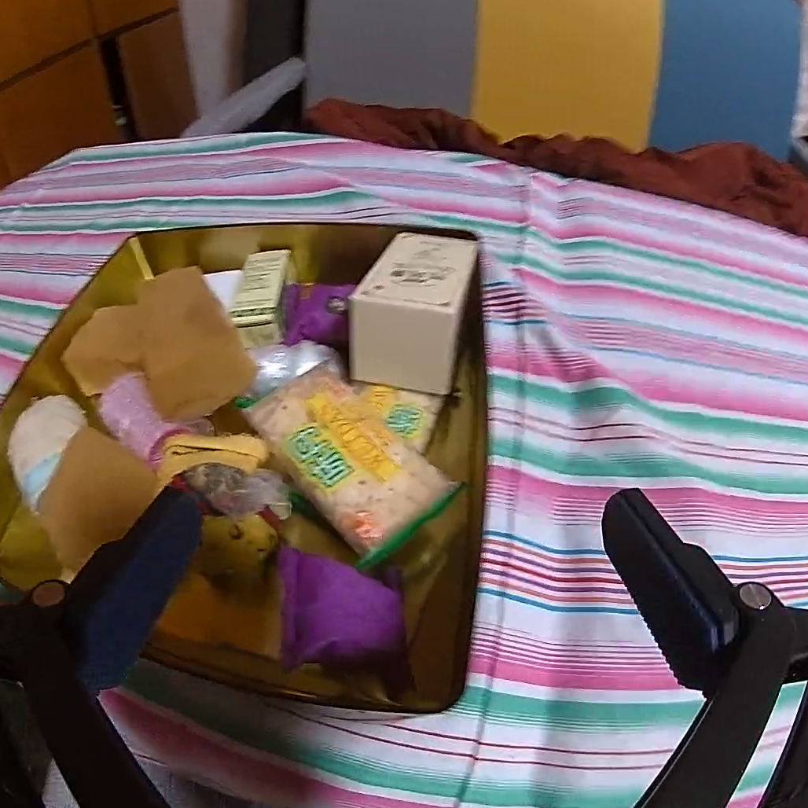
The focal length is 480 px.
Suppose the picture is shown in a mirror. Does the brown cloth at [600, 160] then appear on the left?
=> yes
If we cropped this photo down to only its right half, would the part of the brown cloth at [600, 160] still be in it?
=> yes
